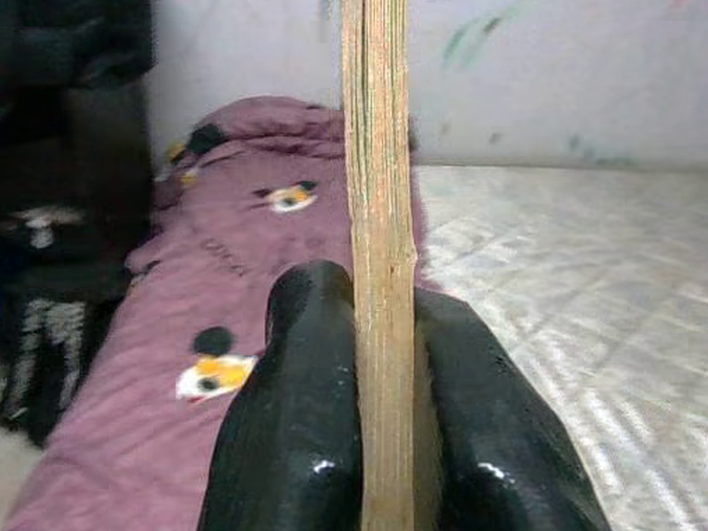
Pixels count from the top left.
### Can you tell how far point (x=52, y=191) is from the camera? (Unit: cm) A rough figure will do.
94 centimetres

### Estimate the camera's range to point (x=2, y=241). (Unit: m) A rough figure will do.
0.99 metres

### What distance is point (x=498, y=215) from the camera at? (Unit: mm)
1085 millimetres

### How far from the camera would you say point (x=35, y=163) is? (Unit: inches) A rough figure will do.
36 inches

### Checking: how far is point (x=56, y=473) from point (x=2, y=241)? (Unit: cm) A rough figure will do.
63 centimetres

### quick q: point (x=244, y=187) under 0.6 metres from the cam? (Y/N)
N

